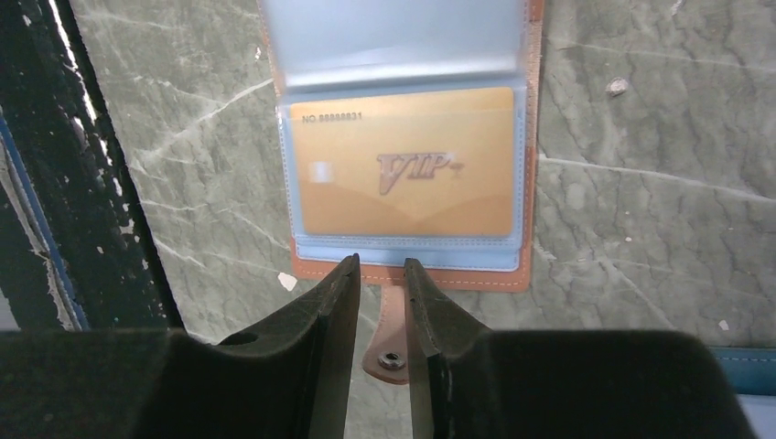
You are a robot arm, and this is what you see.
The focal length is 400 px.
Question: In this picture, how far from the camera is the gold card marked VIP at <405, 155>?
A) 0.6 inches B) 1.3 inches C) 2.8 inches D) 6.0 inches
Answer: D)

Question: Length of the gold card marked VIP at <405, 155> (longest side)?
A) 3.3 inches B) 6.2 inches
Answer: A)

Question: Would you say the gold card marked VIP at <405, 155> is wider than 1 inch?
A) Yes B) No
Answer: A)

